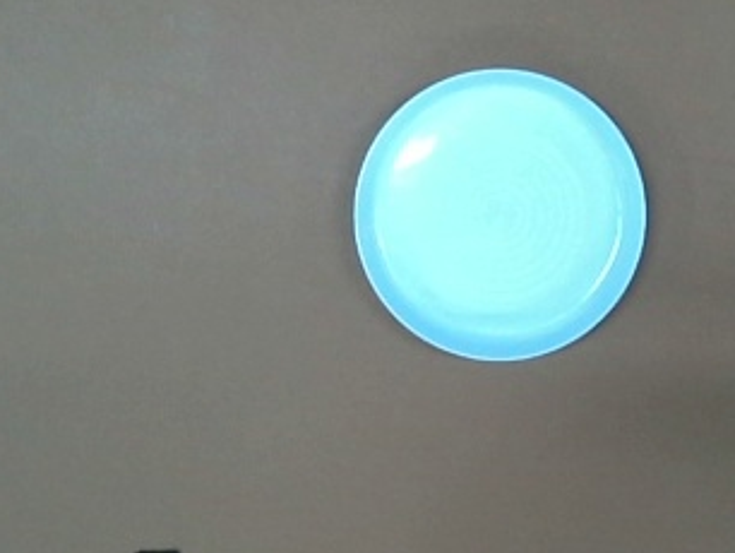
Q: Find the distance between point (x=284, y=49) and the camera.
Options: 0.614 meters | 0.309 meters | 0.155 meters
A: 0.614 meters
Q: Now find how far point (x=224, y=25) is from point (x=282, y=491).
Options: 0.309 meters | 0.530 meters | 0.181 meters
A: 0.309 meters
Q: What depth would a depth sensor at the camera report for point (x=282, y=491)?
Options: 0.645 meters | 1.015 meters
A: 0.645 meters
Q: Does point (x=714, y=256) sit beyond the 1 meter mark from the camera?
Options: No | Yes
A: No
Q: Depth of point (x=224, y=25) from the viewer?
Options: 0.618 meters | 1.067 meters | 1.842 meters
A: 0.618 meters
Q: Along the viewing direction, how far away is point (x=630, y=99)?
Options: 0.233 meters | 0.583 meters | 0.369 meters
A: 0.583 meters
